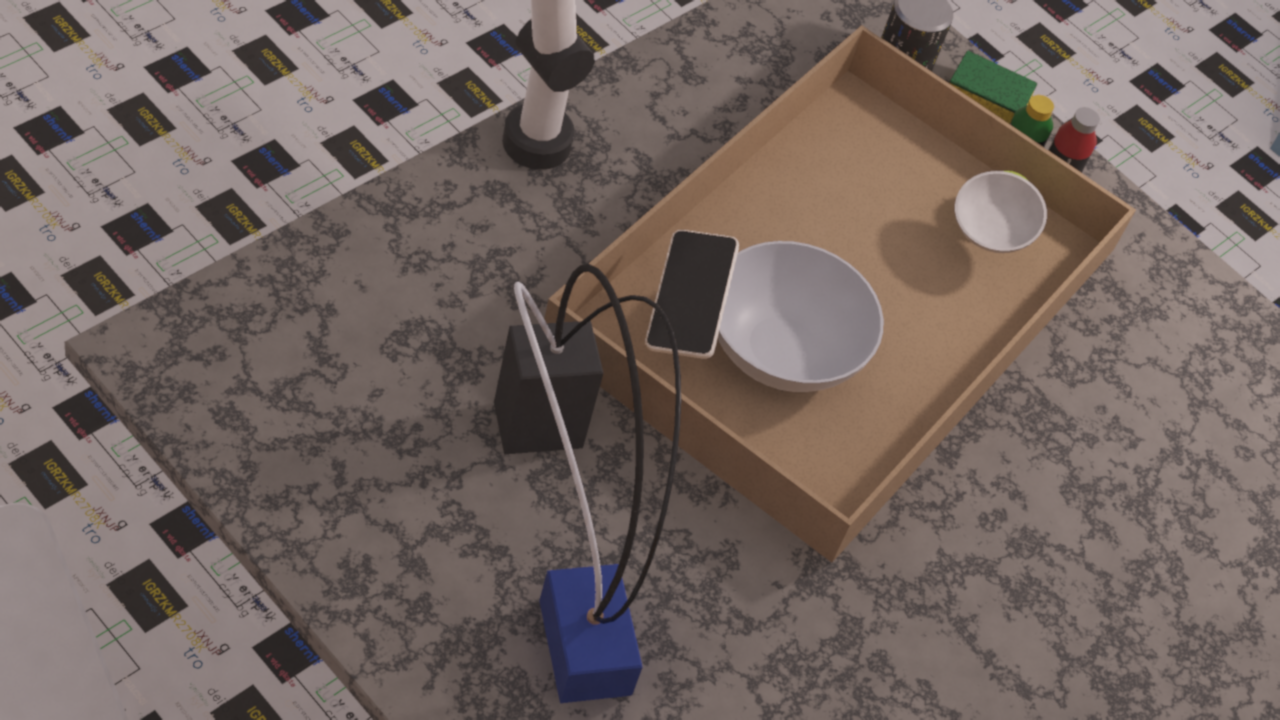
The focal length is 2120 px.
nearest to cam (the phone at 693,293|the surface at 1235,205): The phone at 693,293.
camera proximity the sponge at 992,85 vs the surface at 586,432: The surface at 586,432.
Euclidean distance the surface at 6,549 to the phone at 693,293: 0.88 m.
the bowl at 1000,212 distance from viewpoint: 2.45 m.
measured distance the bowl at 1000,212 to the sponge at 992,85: 0.23 m.
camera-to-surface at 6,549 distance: 2.49 m.
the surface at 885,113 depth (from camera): 2.59 m.
